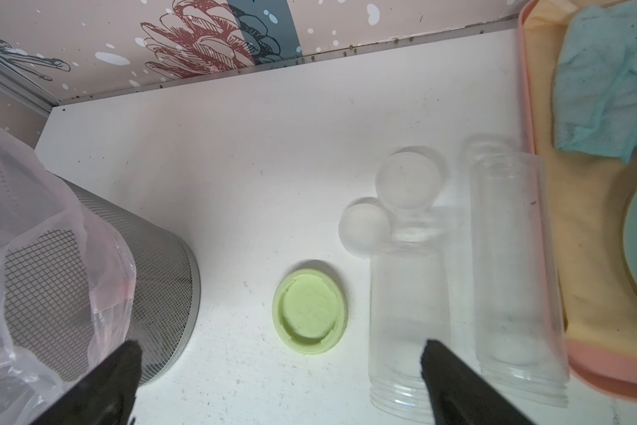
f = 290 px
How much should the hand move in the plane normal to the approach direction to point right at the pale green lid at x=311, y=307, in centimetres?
3.4 centimetres right, 15.3 centimetres down
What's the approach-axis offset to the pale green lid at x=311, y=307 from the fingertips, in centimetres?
about 16.1 centimetres
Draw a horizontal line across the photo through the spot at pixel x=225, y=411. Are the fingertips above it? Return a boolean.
true
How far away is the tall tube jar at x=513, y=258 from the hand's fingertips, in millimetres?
about 278 millimetres
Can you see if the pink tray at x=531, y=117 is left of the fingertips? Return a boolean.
false
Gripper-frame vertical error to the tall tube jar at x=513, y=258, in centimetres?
8.2 centimetres down
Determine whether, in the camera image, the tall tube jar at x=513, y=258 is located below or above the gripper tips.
above
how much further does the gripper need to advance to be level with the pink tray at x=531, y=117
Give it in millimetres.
about 236 millimetres
